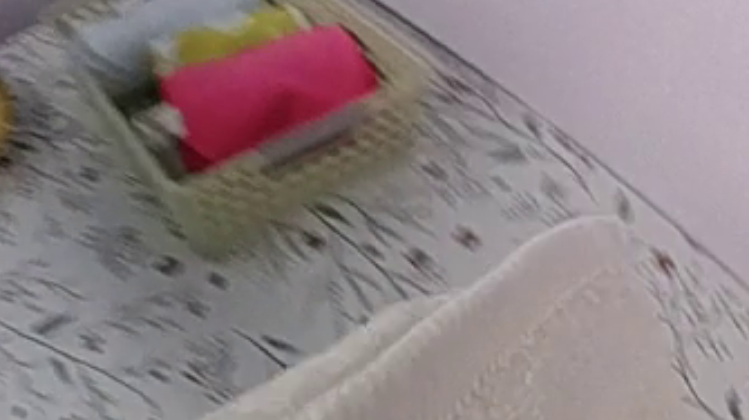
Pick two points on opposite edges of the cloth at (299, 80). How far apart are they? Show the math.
Actual size ≈ 14.6 cm
Edges: (185, 121), (366, 57)
Apparent size = √((366 - 185)² + (121 - 57)²) = 192 px
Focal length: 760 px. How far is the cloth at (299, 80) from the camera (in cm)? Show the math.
Depth = focal length × actual size / apparent size = 760 × 14.6 / 192 = 57.8 cm
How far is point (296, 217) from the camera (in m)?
0.56
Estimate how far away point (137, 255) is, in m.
0.55
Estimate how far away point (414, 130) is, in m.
0.56
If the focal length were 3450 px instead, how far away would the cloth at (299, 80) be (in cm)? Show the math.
Depth = focal length × actual size / apparent size = 3450 × 14.6 / 192 = 262.3 cm
